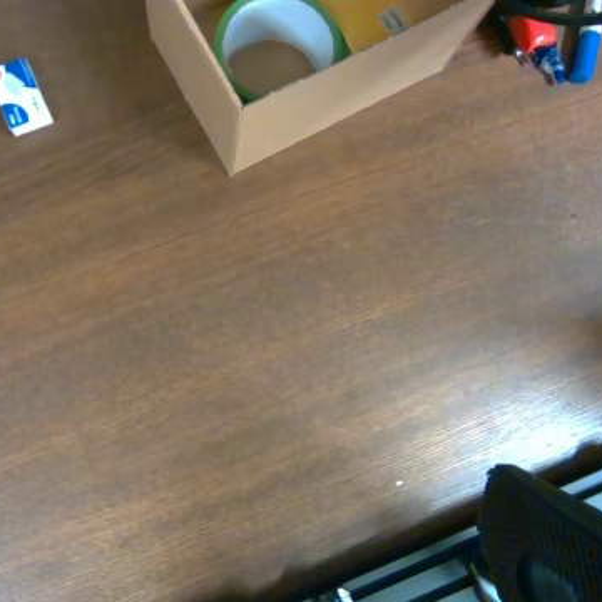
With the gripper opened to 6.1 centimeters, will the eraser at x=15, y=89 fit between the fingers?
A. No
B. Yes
B. Yes
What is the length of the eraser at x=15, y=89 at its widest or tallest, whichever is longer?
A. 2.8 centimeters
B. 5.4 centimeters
B. 5.4 centimeters
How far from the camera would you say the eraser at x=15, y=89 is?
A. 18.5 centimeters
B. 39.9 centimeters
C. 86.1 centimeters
B. 39.9 centimeters
